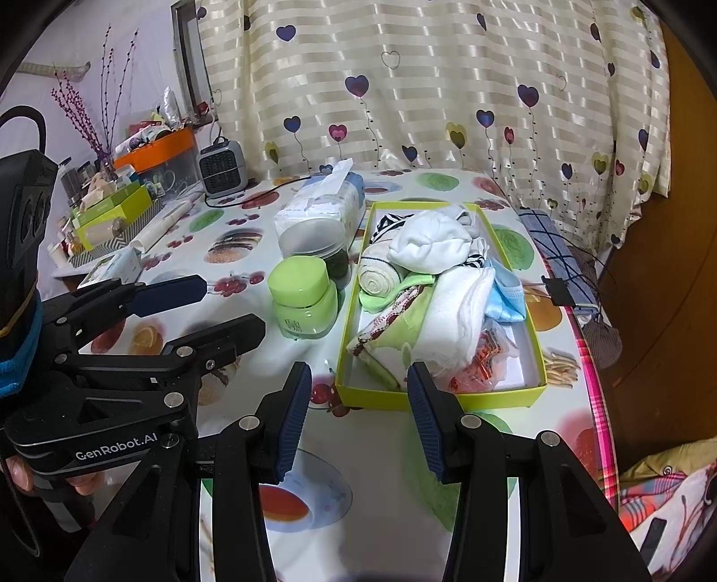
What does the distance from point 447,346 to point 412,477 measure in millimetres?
91

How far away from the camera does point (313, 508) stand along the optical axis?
142 millimetres

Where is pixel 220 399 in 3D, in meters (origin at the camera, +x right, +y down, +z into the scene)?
(-0.119, 0.087, 0.210)

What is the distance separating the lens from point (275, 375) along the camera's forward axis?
0.225 m

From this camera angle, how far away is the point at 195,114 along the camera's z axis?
64.6cm

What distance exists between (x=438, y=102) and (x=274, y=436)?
752 millimetres

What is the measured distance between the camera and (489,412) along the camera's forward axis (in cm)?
17.7

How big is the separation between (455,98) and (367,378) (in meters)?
0.688

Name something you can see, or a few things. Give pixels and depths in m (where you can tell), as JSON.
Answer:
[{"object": "patterned band", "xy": [396, 310]}, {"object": "yellow-green box", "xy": [493, 399], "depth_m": 0.162}, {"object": "white folded cloth", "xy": [457, 309], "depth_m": 0.192}, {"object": "rolled bandage", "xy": [379, 276], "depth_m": 0.238}]

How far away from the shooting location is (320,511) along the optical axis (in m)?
0.140

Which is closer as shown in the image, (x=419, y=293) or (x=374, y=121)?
(x=419, y=293)

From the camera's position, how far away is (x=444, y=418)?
79mm

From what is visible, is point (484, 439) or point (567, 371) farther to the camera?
point (567, 371)

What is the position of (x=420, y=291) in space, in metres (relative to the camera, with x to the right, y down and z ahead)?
(0.051, -0.007, 0.219)

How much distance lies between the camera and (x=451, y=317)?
0.614 ft

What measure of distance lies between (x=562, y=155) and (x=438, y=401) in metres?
0.832

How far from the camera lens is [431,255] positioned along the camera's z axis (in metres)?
0.199

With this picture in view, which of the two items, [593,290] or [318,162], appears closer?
[593,290]
